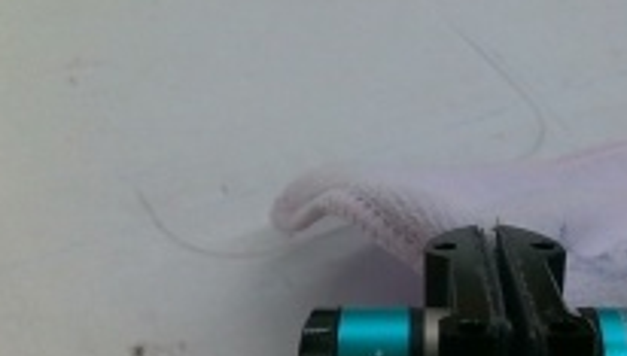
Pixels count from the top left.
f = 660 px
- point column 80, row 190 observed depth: 20.7 centimeters
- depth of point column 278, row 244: 19.5 centimeters
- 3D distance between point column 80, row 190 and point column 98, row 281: 3.5 centimeters
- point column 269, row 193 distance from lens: 20.9 centimeters
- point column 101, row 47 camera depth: 25.7 centimeters
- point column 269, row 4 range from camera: 28.6 centimeters
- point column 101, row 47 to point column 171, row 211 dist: 8.5 centimeters
